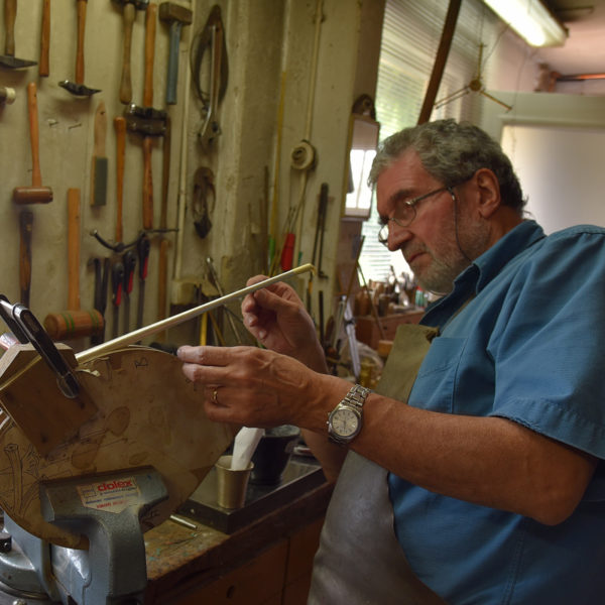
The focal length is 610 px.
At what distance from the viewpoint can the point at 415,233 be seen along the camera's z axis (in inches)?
57.0

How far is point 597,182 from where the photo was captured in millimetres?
5598

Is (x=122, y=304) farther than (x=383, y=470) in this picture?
Yes

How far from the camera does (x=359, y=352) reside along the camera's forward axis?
335 centimetres

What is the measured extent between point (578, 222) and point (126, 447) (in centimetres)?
557

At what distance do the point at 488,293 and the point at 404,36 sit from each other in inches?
131

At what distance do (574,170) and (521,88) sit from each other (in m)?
0.94

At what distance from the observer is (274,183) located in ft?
9.37

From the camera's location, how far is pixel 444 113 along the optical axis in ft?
15.1

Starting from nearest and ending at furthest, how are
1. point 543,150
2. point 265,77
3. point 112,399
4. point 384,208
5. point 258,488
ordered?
point 112,399
point 384,208
point 258,488
point 265,77
point 543,150

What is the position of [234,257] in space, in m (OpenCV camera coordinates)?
(-0.30, -0.20, 2.71)

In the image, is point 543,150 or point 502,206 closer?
point 502,206

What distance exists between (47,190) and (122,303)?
0.54 meters

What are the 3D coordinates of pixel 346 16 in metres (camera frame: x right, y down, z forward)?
(0.20, -1.27, 2.73)

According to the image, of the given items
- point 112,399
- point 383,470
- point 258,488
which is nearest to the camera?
point 112,399

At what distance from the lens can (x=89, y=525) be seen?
1040 millimetres

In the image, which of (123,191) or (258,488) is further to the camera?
(123,191)

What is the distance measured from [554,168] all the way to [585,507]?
534 centimetres

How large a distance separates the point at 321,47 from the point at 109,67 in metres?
1.10

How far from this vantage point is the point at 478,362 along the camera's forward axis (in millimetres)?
1077

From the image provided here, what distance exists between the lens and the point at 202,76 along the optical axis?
2.47 meters

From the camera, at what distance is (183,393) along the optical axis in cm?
114

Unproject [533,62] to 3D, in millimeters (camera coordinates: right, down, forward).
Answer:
(2287, -2377, 6062)
